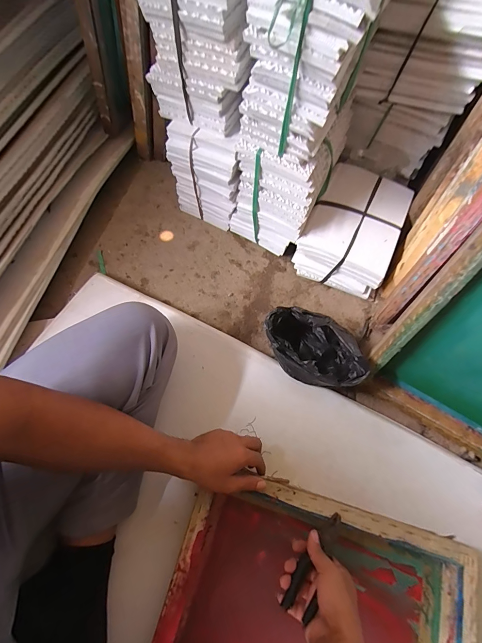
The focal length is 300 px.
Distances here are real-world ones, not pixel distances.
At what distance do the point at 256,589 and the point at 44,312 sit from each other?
65.7 centimetres

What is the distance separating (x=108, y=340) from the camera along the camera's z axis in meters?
0.452

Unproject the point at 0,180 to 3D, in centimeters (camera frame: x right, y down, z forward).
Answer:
(-48.7, -28.6, 60.4)

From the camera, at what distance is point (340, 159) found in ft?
2.351

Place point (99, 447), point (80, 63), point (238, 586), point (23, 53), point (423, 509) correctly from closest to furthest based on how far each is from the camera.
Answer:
1. point (99, 447)
2. point (238, 586)
3. point (423, 509)
4. point (23, 53)
5. point (80, 63)

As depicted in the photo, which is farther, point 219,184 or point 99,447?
point 219,184

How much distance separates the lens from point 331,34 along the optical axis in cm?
37.0

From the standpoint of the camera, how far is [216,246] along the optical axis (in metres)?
0.745

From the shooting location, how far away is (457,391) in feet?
1.807

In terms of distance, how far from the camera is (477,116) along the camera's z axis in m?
0.517

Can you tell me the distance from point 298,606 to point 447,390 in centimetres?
43.4

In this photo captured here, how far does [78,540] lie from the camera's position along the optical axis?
0.444 metres

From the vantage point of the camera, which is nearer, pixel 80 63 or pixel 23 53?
pixel 23 53

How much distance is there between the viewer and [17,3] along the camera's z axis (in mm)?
565

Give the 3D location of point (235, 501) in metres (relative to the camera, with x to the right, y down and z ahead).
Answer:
(-0.010, 0.313, 0.519)

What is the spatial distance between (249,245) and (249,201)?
132 mm

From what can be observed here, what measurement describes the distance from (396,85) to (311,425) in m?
0.691

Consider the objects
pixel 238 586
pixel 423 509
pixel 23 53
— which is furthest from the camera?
pixel 23 53

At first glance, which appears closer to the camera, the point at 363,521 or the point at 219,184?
the point at 363,521

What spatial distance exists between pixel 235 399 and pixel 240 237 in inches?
15.87

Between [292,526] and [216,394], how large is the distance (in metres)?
0.257

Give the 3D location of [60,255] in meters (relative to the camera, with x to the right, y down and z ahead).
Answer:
(-0.410, -0.151, 0.679)

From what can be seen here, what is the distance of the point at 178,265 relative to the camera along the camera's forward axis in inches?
28.20
